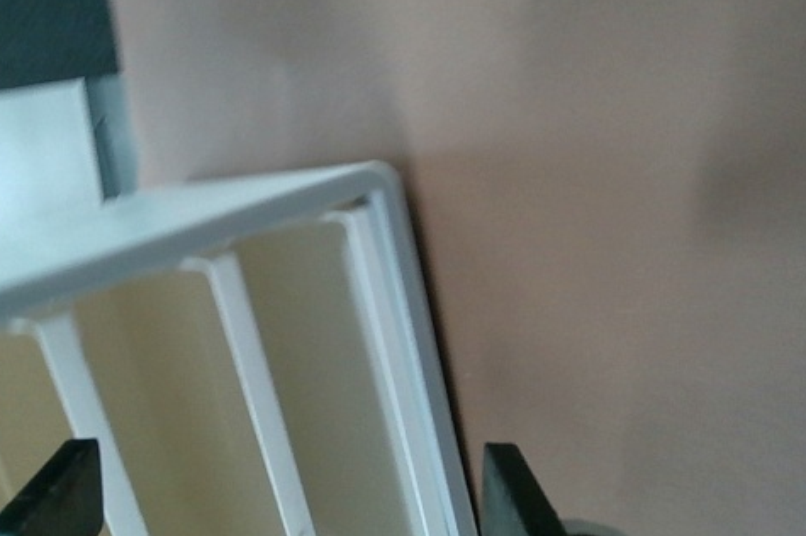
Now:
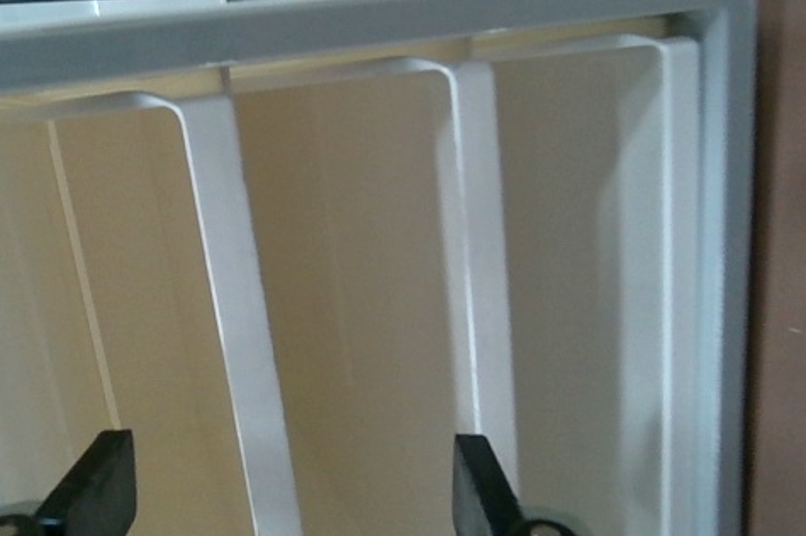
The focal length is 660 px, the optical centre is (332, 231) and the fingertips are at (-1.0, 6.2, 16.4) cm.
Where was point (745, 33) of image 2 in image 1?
[396, 200]
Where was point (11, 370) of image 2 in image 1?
out of view
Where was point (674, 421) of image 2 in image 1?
[411, 449]
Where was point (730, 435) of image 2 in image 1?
[449, 452]
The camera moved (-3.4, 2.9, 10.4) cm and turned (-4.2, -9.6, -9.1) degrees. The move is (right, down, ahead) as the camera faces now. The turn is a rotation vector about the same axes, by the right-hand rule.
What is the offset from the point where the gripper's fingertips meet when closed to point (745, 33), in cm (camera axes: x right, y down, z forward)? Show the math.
In image 1: (396, 200)
Lens distortion: small
Without the rotation = (396, 200) rotated by (4.2, 9.6, 9.1) degrees = (519, 170)
Shift in x = 519 - 745 = -226 px
Pixels from centre = 519 - 332 = 187 px
Depth = (focal length * move right - pixels from centre * move ahead) / shift = (660 * (-3.4) - 187 * 10.4) / (-226) = (-2244 - 1944.8) / (-226) = -4188.8 / (-226) = 18.5 cm
Right of the camera = (x - centre x) * depth / focal length = (745 - 332) * 18.5 / 660 = 11.6 cm
Down from the camera = (y - centre y) * depth / focal length = (33 - 231) * 18.5 / 660 = -5.5 cm
From the fingertips = (right, down, depth) - fingertips = (11.6, -5.5, 18.5) - (-1.0, 6.2, 16.4) = (12.6, -11.7, 2.1) cm
Between the fingers? no
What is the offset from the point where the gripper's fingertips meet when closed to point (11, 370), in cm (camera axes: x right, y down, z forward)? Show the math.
In image 1: out of view, so can't triangulate
Depth by eye: about 16.1 cm
Right of the camera = (x - centre x) * depth / focal length = (11 - 332) * 16.1 / 660 = -7.8 cm
Down from the camera = (y - centre y) * depth / focal length = (370 - 231) * 16.1 / 660 = 3.4 cm
From the fingertips = (right, down, depth) - fingertips = (-7.8, 3.4, 16.1) - (-1.0, 6.2, 16.4) = (-6.8, -2.8, -0.3) cm
Between the fingers? no
